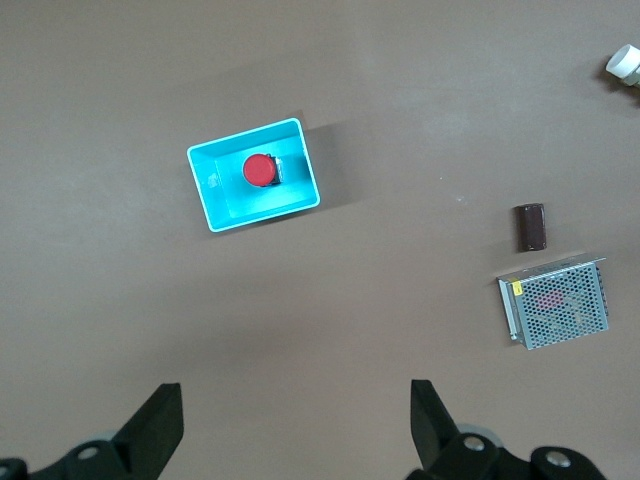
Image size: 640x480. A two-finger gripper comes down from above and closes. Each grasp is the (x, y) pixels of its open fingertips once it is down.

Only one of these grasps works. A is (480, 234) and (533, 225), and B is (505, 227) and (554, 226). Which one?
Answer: B

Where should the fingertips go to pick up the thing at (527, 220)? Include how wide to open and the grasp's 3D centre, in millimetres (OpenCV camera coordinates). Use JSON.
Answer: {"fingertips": [[512, 228], [546, 224]], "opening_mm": 46, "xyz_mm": [283, -24, 528]}

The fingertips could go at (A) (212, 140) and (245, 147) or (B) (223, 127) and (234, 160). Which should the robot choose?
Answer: B

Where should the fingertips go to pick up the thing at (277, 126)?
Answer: [[227, 121], [241, 162]]

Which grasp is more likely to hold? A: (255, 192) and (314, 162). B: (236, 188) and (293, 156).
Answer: B

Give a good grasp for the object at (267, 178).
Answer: [[260, 194], [267, 147]]

